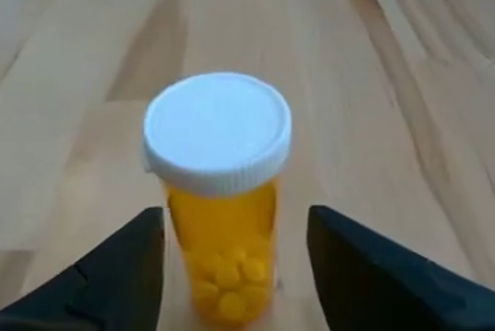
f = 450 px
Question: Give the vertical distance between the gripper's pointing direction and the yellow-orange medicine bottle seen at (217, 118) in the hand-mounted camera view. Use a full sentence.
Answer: In the end effector frame, the vertical misalignment between the approach axis and the yellow-orange medicine bottle seen at (217, 118) is 0.033 metres up.

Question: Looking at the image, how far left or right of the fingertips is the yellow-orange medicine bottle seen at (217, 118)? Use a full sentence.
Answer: To line the gripper up with the yellow-orange medicine bottle seen at (217, 118), it needs to move 0.008 metres left.

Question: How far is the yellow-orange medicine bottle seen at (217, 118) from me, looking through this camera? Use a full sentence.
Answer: Looking through the camera, the yellow-orange medicine bottle seen at (217, 118) is about 0.077 metres away.

